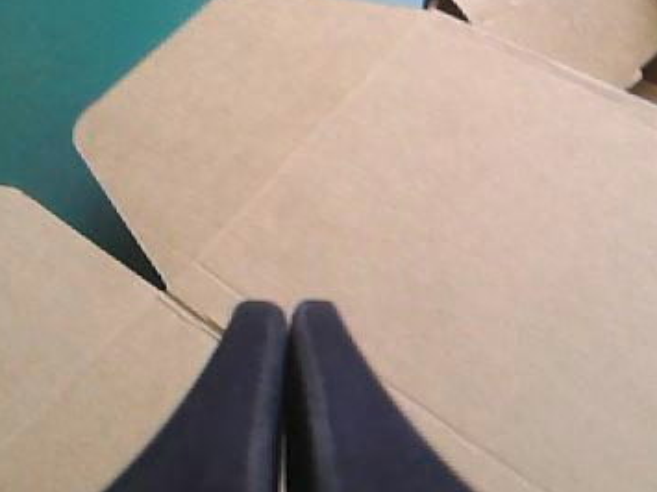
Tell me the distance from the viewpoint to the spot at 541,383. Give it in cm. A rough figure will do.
32 cm.

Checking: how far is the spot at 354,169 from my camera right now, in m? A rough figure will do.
0.37 m.

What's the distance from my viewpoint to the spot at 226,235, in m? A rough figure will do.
0.36 m.

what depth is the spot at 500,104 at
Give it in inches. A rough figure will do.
15 in.

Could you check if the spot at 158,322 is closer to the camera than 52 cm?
Yep.

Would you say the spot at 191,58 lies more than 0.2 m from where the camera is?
Yep.

